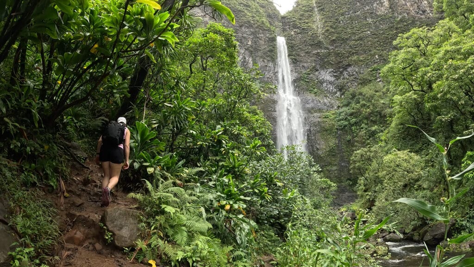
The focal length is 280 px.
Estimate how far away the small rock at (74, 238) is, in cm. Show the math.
Edge pixels: (63, 237), (84, 237)
Actual size ≈ 24.4 cm
Apparent size = 84 - 63 = 21 px
Depth = focal length * actual size / apparent size = 280 * 24.4 / 21 = 325.3 cm
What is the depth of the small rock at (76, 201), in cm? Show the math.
Edge pixels: (69, 197), (81, 205)
Actual size ≈ 20.0 cm
Apparent size = sqrt((81 - 69)^2 + (205 - 197)^2) = 14 px
Depth = focal length * actual size / apparent size = 280 * 20.0 / 14 = 400.0 cm
